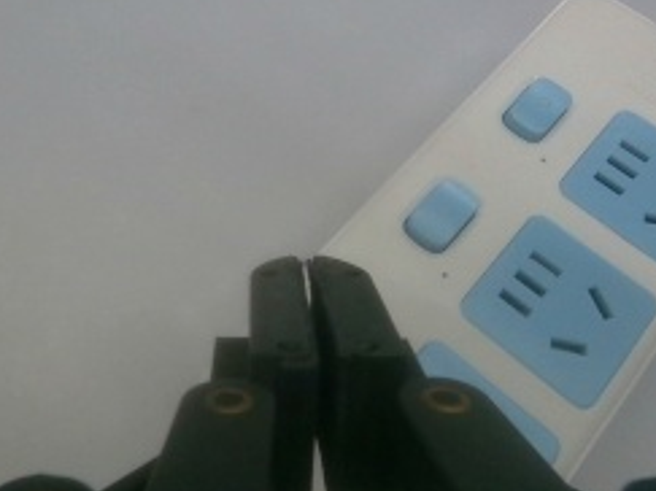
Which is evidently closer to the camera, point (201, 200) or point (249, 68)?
point (201, 200)

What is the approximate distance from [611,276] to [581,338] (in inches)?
0.70

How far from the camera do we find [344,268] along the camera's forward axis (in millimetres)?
99

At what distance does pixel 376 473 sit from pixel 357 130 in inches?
5.08

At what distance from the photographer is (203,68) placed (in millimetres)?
190

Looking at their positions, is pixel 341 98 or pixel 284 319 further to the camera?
pixel 341 98

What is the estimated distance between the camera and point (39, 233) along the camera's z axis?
0.524ft

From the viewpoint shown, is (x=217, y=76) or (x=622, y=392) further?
(x=217, y=76)

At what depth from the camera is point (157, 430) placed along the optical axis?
0.143 meters

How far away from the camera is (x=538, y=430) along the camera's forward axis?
0.414 ft

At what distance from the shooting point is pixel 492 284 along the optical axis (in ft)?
0.457

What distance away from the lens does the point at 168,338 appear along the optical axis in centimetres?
15.3

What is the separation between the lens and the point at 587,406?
130 mm

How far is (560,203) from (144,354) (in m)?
0.111

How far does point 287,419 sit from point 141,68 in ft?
0.485

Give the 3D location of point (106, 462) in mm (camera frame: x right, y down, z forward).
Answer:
(-55, 54, 138)

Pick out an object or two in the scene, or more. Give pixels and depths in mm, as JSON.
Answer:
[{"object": "white power strip", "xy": [614, 200], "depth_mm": 152}]

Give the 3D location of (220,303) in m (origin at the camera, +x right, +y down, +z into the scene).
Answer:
(-0.030, 0.016, 0.159)
